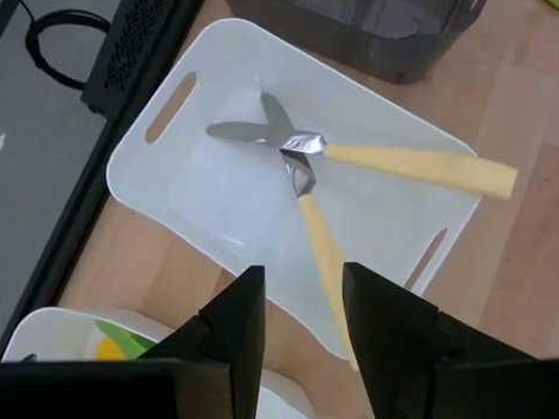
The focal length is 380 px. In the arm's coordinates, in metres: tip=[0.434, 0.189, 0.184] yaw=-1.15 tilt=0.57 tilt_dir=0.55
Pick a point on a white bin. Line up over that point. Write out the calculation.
White bin: at (227, 218)
Spot straight below the gripper: (300, 286)
Offset right in the image ≈ -0.056 m
Offset up in the image ≈ 0.052 m
Image right, in the arm's axes = (cos(yaw), sin(yaw)) = (cos(-1.15), sin(-1.15)) = (0.408, -0.913)
Image up, in the arm's axes = (-sin(yaw), cos(yaw)) = (0.913, 0.408)
Move = offset right × image right + offset up × image up = -0.056 × (0.408, -0.913) + 0.052 × (0.913, 0.408) = (0.025, 0.072) m
New position = tip + move = (0.434, 0.189) + (0.025, 0.072) = (0.459, 0.261) m
Distance to move = √(0.025² + 0.072²) = 0.076 m
Lined up already (within 0.02 m)? 0.076 ≥ 0.02, so no
